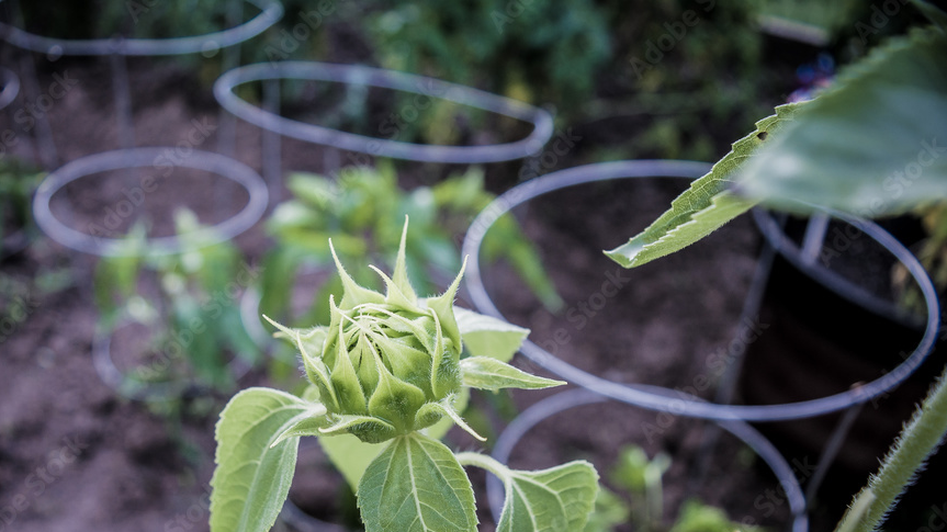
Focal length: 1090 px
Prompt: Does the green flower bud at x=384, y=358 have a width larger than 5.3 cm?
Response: yep

